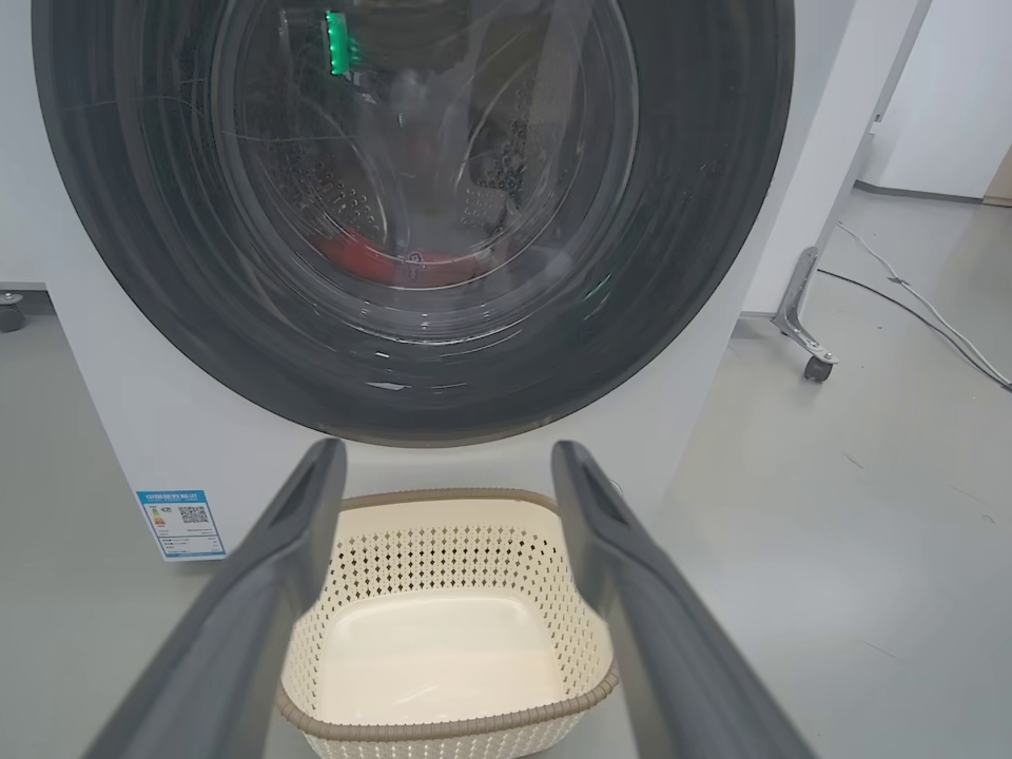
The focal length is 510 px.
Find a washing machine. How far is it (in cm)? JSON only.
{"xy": [386, 209], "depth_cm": 43.9}
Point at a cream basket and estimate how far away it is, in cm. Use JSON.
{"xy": [451, 655], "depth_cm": 50.5}
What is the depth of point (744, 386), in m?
0.987
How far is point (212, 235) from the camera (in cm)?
35.2
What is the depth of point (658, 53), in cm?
31.7
